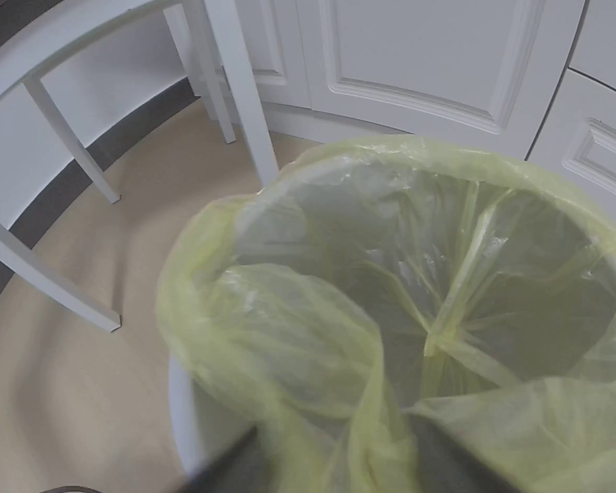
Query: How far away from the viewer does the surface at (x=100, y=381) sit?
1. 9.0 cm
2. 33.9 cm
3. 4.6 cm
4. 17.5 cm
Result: 2
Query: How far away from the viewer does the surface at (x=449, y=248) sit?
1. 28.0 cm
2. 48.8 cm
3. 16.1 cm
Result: 3
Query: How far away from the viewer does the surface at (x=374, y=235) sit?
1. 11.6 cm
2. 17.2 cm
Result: 2
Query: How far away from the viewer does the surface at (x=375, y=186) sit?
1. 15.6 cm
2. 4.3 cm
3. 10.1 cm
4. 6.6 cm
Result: 1
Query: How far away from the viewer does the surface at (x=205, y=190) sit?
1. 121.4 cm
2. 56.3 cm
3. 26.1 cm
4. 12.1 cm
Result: 2
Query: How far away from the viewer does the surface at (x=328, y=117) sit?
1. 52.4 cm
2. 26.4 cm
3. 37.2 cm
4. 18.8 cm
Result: 1
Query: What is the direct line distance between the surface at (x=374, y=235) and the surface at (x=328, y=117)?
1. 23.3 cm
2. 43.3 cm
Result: 2
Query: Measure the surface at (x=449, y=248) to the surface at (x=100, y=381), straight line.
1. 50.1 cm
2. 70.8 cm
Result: 1
